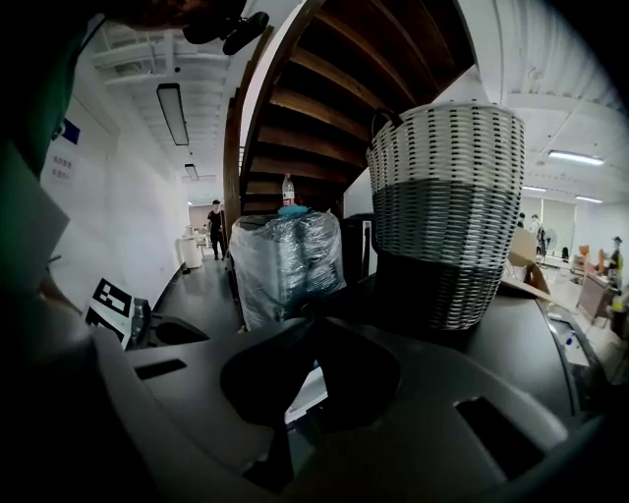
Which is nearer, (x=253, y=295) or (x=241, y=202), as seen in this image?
(x=253, y=295)

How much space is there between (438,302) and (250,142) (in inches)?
50.28

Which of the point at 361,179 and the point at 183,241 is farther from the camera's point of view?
the point at 183,241

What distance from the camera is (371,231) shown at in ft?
3.712

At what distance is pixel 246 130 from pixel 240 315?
200.2 centimetres

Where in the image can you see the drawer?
[307,392]

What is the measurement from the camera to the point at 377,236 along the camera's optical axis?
38.8cm

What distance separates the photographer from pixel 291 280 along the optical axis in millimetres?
683

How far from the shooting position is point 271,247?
636 mm

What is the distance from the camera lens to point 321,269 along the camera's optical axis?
0.756 meters

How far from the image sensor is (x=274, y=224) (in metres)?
0.619

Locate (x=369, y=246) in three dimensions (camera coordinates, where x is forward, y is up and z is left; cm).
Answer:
(115.8, 0.6, -41.9)

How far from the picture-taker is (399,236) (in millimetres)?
300

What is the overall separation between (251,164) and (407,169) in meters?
1.181

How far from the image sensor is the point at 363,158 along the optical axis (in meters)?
1.544

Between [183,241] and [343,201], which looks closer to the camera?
[343,201]

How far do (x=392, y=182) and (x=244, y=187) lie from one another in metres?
1.332

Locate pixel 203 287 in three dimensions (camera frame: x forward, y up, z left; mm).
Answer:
(2207, -712, 1978)
